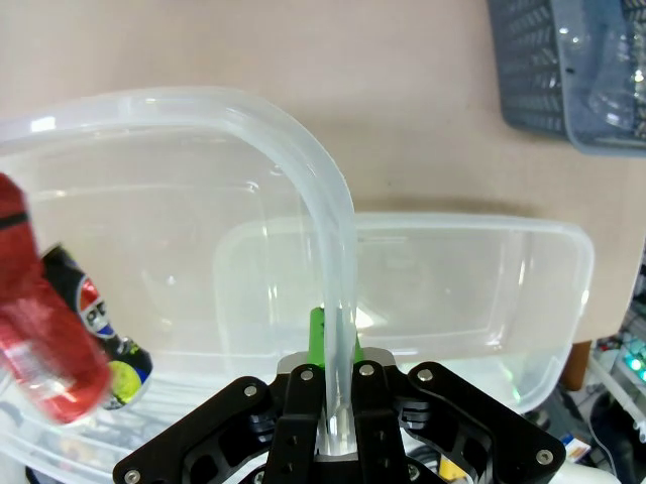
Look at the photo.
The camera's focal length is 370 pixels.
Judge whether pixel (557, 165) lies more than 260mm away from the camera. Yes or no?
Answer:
Yes
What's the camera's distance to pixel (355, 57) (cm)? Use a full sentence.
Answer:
From where the picture was taken, pixel (355, 57) is about 30.4cm away.
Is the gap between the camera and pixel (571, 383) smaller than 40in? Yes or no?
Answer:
No
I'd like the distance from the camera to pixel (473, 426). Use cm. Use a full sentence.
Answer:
Pixel (473, 426) sits 8.4cm from the camera.
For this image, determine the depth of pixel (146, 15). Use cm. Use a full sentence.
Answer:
Looking through the camera, pixel (146, 15) is about 28.2cm away.
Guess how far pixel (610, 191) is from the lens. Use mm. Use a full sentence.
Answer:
Pixel (610, 191) is at a depth of 343mm.
